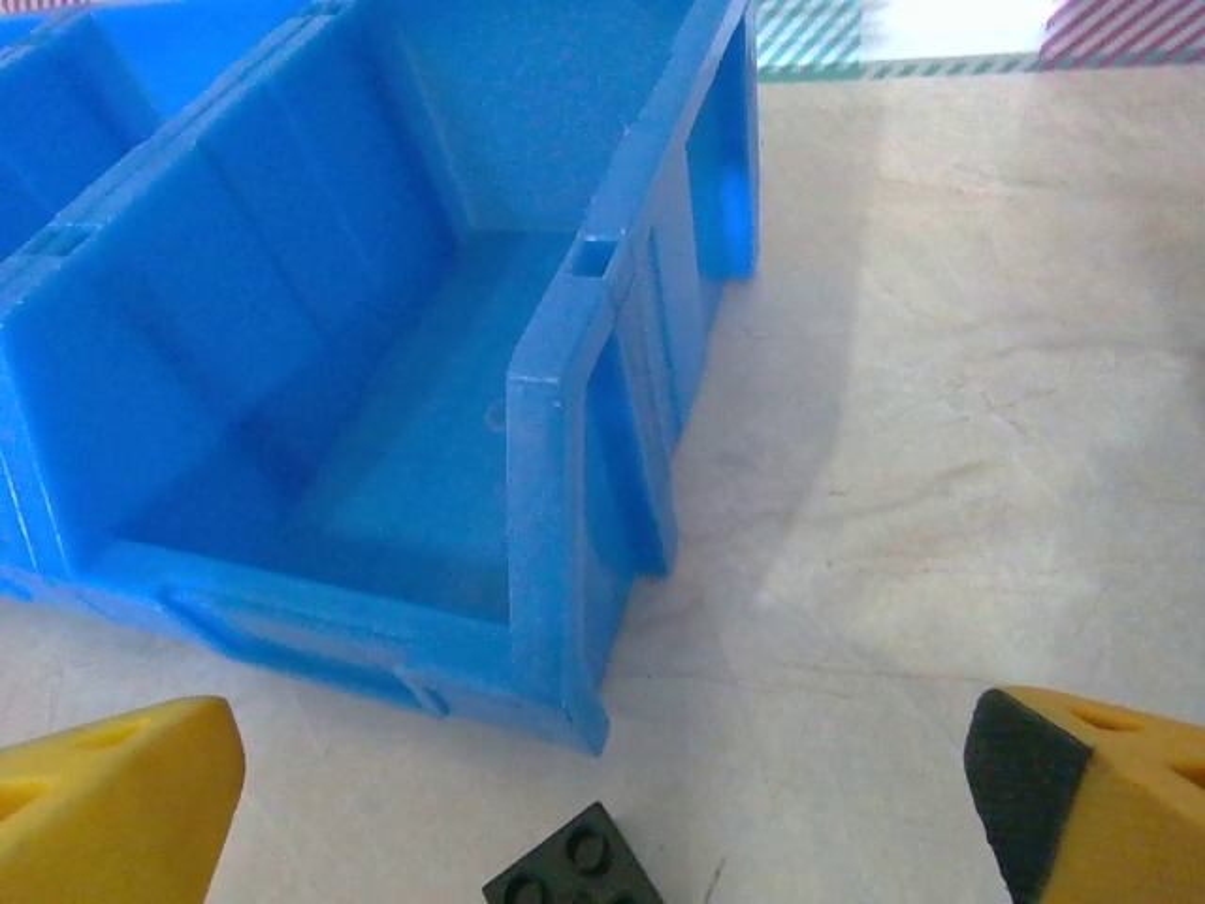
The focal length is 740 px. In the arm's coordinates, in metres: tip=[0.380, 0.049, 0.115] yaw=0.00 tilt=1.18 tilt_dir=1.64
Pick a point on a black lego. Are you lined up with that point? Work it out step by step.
Black lego: pixel (580, 863)
Where the gripper would land, going straight down: (678, 897)
Offset right in the picture ≈ -0.021 m
Offset up in the picture ≈ 0.005 m
Picture right, in the arm's axes = (cos(yaw), sin(yaw)) = (cos(0.00), sin(0.00)) = (1.000, 0.000)
Picture up, in the arm's axes = (-sin(yaw), cos(yaw)) = (0.000, 1.000)
Move = offset right × picture right + offset up × picture up = -0.021 × (1.000, 0.000) + 0.005 × (0.000, 1.000) = (-0.021, 0.005) m
New position = tip + move = (0.380, 0.049) + (-0.021, 0.005) = (0.359, 0.054) m
Length of the move = √((-0.021)² + 0.005²) = 0.022 m
Lined up (within 0.02 m)? 0.022 ≥ 0.02, so no
